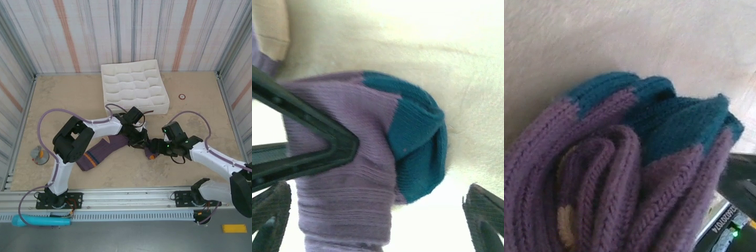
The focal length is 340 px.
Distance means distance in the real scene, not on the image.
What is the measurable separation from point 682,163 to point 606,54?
1.59 inches

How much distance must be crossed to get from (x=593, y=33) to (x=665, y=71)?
4.8cm

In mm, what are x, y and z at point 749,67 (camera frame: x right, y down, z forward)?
(67, -33, 208)

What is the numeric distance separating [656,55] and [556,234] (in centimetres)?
7.3

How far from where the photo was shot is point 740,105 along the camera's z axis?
230 mm

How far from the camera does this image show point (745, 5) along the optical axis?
16.3 centimetres

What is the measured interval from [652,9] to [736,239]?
29.7 centimetres

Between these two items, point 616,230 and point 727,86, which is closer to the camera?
point 616,230

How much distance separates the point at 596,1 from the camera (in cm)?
8.6

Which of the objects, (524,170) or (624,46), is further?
(624,46)

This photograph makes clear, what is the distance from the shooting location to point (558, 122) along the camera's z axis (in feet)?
0.253

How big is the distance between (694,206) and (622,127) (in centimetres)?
2.7

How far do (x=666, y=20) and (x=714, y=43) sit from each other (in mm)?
45

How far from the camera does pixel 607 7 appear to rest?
0.090 metres

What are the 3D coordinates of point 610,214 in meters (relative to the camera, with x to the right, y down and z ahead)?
(-0.004, 0.017, 0.067)

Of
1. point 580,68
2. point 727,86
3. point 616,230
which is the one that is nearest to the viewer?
point 616,230

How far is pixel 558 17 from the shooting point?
7.8 cm

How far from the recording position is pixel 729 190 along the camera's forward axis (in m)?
0.147

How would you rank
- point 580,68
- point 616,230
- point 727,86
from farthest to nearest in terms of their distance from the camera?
point 727,86, point 580,68, point 616,230

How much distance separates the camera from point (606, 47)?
9.7cm

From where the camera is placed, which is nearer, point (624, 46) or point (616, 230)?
point (616, 230)

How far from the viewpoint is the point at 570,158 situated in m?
0.080

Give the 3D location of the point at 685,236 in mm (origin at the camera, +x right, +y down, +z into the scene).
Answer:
(10, 20, 65)
